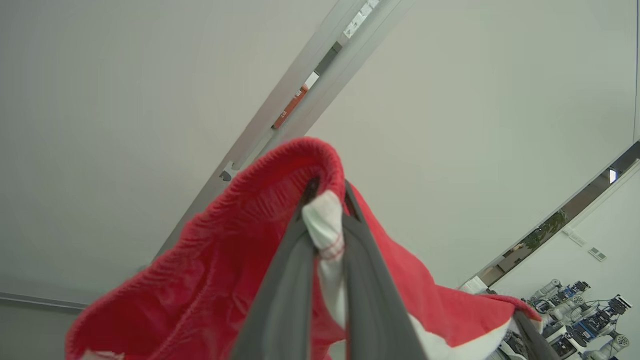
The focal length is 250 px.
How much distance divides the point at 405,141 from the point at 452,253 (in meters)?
0.50

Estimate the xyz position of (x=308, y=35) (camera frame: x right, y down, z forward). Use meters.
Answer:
(-0.015, -0.178, 0.318)

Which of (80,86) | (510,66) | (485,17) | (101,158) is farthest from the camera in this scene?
(510,66)

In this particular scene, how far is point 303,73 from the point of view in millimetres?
345

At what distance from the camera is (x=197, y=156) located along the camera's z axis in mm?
366

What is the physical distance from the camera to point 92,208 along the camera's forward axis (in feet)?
1.18

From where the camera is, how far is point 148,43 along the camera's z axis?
27.5cm

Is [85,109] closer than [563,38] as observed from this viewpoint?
Yes

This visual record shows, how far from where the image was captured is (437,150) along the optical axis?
1.619ft

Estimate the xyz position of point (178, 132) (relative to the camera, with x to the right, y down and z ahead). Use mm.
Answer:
(-199, -55, 340)

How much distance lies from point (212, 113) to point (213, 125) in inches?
0.74

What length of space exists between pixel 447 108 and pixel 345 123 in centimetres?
19.8

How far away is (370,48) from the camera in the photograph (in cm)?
35.1

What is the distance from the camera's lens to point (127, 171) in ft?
1.14

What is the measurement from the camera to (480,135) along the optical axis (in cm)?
51.0

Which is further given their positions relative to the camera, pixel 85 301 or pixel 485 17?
pixel 85 301

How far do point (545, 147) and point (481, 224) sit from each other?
0.865ft

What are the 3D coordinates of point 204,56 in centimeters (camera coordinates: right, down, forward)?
(-14.3, -14.3, 29.9)

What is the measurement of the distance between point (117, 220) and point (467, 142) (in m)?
0.66

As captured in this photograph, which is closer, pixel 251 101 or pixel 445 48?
pixel 251 101

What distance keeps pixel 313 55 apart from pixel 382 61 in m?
0.11

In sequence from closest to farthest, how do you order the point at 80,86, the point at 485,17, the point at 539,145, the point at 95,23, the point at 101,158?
the point at 95,23 < the point at 80,86 < the point at 101,158 < the point at 485,17 < the point at 539,145

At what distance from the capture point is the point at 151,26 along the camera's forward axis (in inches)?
10.52
